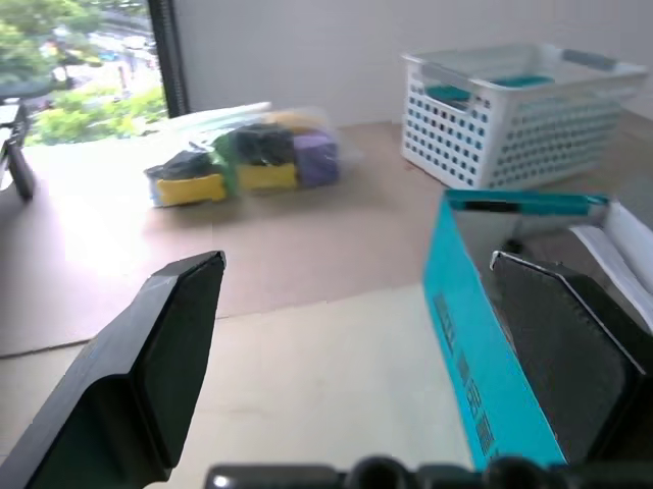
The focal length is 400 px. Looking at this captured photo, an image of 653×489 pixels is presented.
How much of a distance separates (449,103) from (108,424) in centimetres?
46.4

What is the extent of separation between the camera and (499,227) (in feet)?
0.964

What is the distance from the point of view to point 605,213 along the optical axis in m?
0.281

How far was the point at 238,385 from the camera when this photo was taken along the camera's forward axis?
0.264 metres

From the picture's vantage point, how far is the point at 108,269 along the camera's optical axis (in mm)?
352

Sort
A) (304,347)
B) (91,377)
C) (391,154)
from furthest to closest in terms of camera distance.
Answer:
(391,154), (304,347), (91,377)

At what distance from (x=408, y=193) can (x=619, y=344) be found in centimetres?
44.0

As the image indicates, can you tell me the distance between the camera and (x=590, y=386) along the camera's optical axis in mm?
67

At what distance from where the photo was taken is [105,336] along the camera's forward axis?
6.6cm

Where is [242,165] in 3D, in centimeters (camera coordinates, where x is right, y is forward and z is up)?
(-9.7, 46.5, 9.3)

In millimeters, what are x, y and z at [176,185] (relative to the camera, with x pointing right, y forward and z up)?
(-162, 434, 65)

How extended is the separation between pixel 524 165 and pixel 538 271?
42.4 cm

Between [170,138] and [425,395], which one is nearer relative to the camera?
[425,395]

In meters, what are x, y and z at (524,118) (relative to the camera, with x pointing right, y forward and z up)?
(0.202, 0.407, 0.130)

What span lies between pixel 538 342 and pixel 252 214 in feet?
1.253

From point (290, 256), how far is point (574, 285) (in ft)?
1.043

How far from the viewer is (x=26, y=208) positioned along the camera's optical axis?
16.74 inches

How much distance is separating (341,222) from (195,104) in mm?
459

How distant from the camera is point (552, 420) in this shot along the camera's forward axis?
0.078 meters

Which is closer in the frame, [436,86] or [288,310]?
[288,310]

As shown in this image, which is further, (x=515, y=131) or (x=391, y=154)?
(x=391, y=154)

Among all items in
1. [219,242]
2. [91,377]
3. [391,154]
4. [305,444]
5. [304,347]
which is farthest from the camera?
[391,154]

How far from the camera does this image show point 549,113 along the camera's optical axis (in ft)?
1.378
